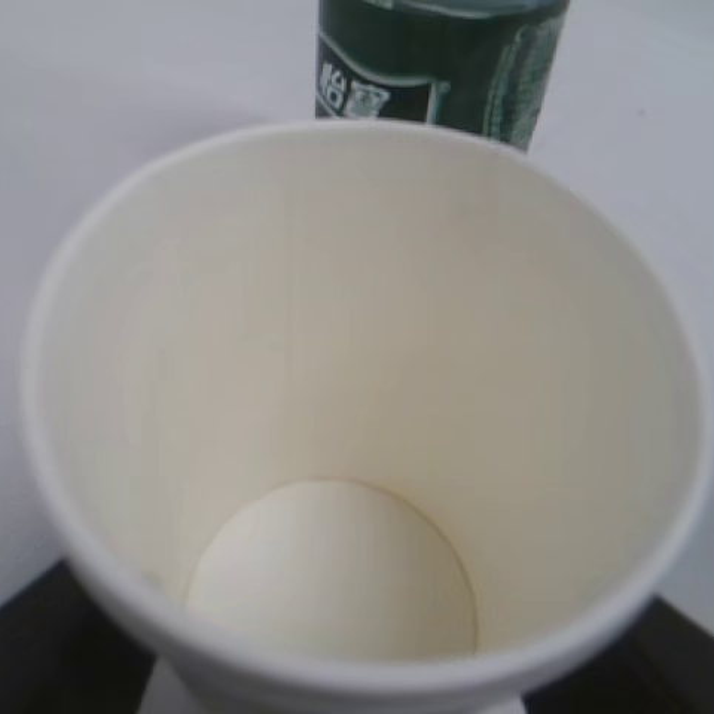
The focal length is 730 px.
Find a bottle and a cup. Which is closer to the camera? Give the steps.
Bottle: at (461, 66), depth ≈ 16.6 cm
Cup: at (366, 405), depth ≈ 14.2 cm
Depths: 14.2 < 16.6
Answer: cup
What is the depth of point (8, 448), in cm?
16.3
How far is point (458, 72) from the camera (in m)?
0.167
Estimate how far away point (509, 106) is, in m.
0.178
